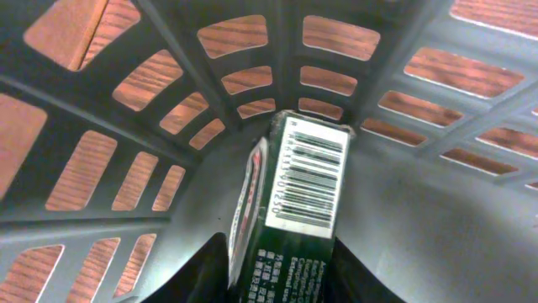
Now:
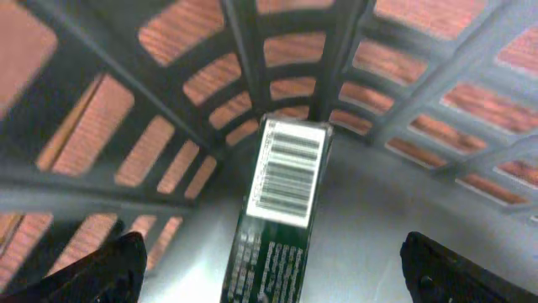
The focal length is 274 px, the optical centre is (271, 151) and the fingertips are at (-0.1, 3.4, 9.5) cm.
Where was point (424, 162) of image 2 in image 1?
[404, 140]
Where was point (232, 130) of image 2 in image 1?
[196, 133]
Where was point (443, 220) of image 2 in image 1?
[434, 199]
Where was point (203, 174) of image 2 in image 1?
[173, 184]
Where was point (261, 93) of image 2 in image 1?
[216, 89]
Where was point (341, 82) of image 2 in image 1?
[298, 67]
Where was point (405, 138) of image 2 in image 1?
[379, 118]
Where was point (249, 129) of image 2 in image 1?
[217, 129]
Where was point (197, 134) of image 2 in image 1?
[151, 144]
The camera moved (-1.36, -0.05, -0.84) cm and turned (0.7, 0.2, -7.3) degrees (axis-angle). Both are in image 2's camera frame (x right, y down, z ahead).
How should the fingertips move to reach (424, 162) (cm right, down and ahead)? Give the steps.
Match in image 1: (404, 140)
Lens distortion: small
With the camera's turn undone = (404, 140) rotated by (-0.7, -0.2, 7.3) degrees = (403, 160)
Disparity in x = 403 - 424 = -21 px
Pixels from centre = 403 - 271 = 132 px
Depth = (focal length * move right - pixels from centre * move ahead) / disparity = (274 * (-1.36) - 132 * (-0.84)) / (-21) = (-372.64 - (-110.88)) / (-21) = -261.76 / (-21) = 12.5 cm
Right of the camera = (x - centre x) * depth / focal length = (424 - 271) * 12.5 / 274 = 7.0 cm
Down from the camera = (y - centre y) * depth / focal length = (162 - 151) * 12.5 / 274 = 0.5 cm
From the fingertips = (right, down, depth) - fingertips = (7.0, 0.5, 12.5) - (-0.1, 3.4, 9.5) = (7.1, -2.9, 3.0) cm
Is that point where the fingertips would close? no
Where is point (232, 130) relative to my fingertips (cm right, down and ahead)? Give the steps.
Match in image 1: (196, 133)
Lens distortion: small
With the camera's turn undone = (196, 133) rotated by (-0.7, -0.2, 7.3) degrees = (198, 127)
Disparity in x = 198 - 232 = -34 px
Pixels from centre = 198 - 271 = -73 px
Depth = (focal length * move right - pixels from centre * move ahead) / disparity = (274 * (-1.36) - (-73) * (-0.84)) / (-34) = (-372.64 - 61.32) / (-34) = -433.96 / (-34) = 12.8 cm
Right of the camera = (x - centre x) * depth / focal length = (232 - 271) * 12.8 / 274 = -1.8 cm
Down from the camera = (y - centre y) * depth / focal length = (130 - 151) * 12.8 / 274 = -1.0 cm
From the fingertips = (right, down, depth) - fingertips = (-1.8, -1.0, 12.8) - (-0.1, 3.4, 9.5) = (-1.7, -4.4, 3.3) cm
Is that point where the fingertips would close? no
